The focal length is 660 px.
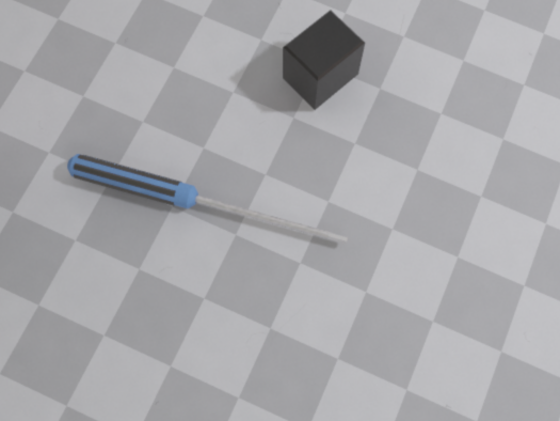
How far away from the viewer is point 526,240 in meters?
0.350

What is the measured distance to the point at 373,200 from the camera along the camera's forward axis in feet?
1.174

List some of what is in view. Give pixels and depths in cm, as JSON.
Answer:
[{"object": "screwdriver", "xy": [169, 190], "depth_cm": 34.5}, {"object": "block", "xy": [322, 59], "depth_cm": 34.4}]

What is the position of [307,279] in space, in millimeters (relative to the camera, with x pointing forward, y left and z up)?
(344, -15, -36)

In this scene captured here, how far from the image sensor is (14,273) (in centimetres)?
34.6

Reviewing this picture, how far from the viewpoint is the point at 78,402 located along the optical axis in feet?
1.068

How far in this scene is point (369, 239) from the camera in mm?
351

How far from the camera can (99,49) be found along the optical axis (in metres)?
0.387

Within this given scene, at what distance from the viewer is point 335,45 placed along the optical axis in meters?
0.347

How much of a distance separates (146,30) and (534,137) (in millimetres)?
230

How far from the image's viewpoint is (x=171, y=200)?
347 millimetres

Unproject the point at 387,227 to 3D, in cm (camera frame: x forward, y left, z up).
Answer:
(35.3, -5.8, -0.9)
